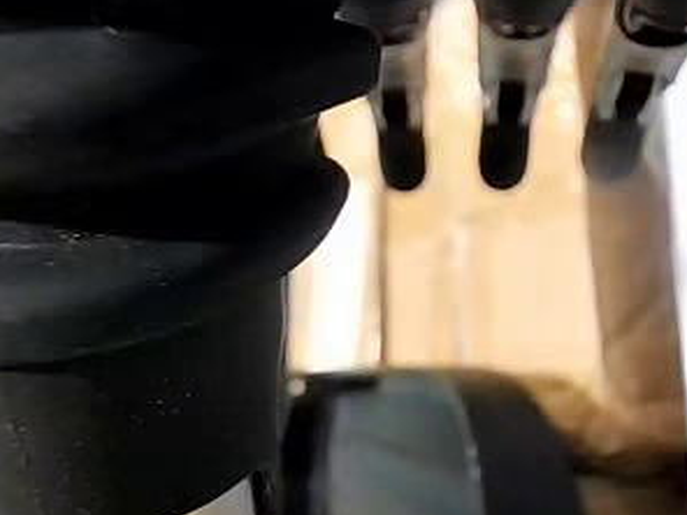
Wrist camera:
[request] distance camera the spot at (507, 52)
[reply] 13.8 cm
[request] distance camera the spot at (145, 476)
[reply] 7.9 cm
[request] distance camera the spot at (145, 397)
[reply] 7.4 cm
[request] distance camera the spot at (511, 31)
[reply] 12.8 cm
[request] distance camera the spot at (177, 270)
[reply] 6.5 cm
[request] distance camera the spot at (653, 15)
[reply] 11.5 cm
